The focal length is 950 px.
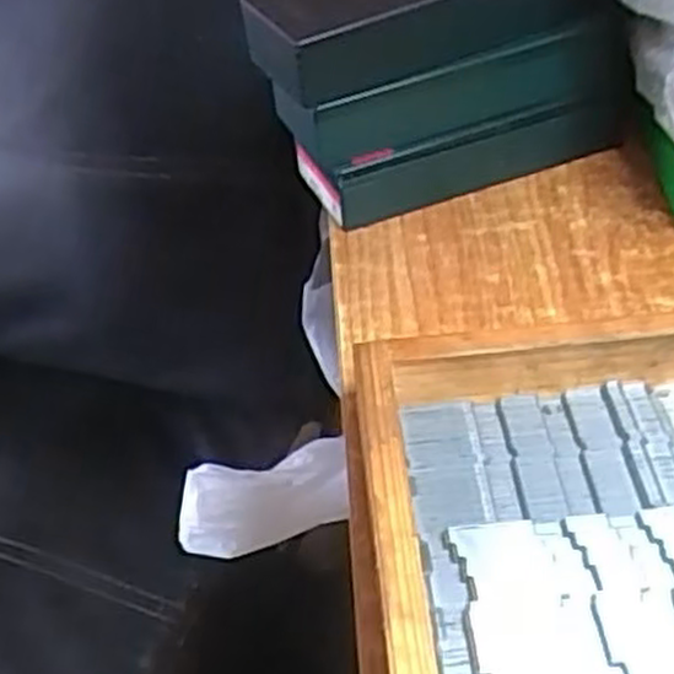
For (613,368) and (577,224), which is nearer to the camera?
(613,368)

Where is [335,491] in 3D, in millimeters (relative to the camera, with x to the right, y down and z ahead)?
(-1, 113, 689)

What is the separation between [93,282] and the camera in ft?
2.862

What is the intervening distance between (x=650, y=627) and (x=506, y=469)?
0.232 ft

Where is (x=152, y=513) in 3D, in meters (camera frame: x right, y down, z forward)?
(-0.150, 0.145, 0.769)

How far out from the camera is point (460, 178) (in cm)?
44.7

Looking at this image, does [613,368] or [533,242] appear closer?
[613,368]

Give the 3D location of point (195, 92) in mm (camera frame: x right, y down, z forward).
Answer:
(-116, -201, 782)

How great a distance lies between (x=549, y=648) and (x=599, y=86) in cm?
27.9

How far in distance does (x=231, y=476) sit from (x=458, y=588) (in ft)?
1.488

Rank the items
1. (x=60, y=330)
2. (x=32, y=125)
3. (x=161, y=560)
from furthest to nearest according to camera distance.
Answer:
(x=60, y=330) → (x=32, y=125) → (x=161, y=560)

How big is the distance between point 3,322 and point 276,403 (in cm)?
28.9

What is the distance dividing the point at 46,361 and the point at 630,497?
2.410 feet

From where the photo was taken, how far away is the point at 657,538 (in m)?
0.291

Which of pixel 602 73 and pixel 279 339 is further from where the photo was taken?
pixel 279 339

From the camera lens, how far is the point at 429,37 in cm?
40.4

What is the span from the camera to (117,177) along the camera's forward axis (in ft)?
2.671

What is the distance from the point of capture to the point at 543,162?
460 mm

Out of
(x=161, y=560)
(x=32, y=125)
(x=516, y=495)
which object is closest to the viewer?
(x=516, y=495)

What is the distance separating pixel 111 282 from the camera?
0.868 m

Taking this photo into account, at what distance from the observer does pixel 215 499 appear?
0.689m

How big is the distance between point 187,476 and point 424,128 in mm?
364

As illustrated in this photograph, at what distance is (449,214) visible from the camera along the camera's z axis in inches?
17.46
